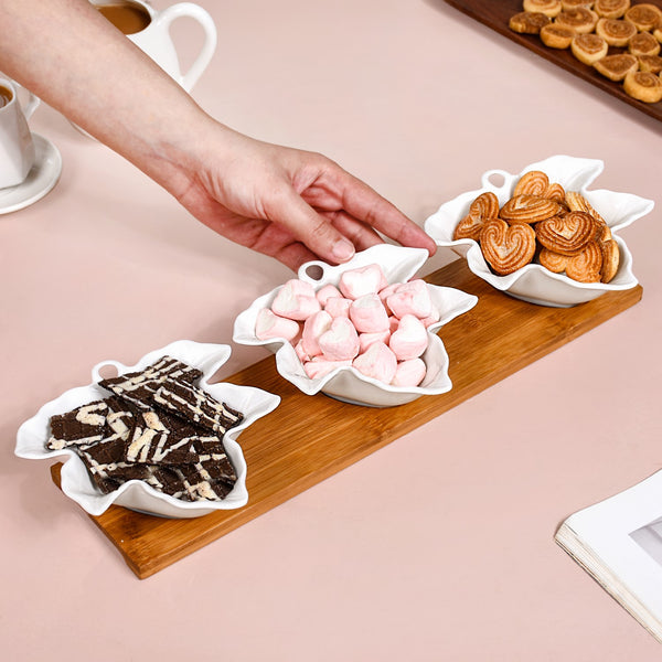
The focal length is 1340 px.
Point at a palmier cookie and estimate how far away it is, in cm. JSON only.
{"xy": [506, 245], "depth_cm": 87.4}
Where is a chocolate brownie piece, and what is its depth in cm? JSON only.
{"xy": [150, 380], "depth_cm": 78.7}
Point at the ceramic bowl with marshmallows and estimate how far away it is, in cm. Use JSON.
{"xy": [359, 328], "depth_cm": 82.2}
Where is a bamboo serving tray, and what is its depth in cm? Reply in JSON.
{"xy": [360, 428], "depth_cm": 82.8}
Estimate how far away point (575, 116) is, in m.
1.124
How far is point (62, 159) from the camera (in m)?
1.072
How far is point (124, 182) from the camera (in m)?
1.051
